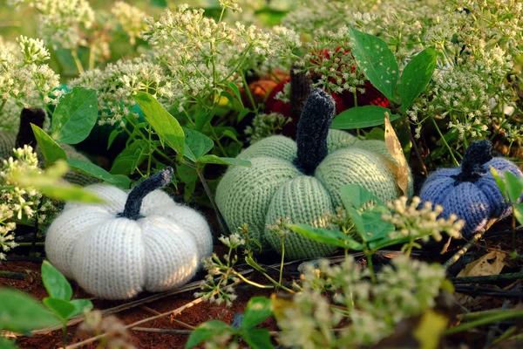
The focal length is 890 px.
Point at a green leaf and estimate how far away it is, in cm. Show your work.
Position in the image: (53, 183)
Edges: (13, 171), (100, 199)
Size in pixels = √((100 - 13)² + (199 - 171)²) = 91 px
Actual size ≈ 4.5 cm
Distance from the camera = focal length × actual size / size in pixels = 890 × 4.5 / 91 = 44.0 cm
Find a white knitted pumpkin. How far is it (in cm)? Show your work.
Position in the image: (129, 241)
Edges: (45, 248), (211, 236)
Size in pixels = √((211 - 45)² + (248 - 236)²) = 166 px
Actual size ≈ 11.0 cm
Distance from the camera = focal length × actual size / size in pixels = 890 × 11.0 / 166 = 59.0 cm
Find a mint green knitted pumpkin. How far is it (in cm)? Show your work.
Position in the image: (303, 179)
Edges: (225, 217), (383, 142)
Size in pixels = √((383 - 225)² + (217 - 142)²) = 175 px
Actual size ≈ 12.5 cm
Distance from the camera = focal length × actual size / size in pixels = 890 × 12.5 / 175 = 63.6 cm
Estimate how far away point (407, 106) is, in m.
0.64
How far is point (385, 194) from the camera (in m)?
0.63
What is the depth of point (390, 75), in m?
0.64
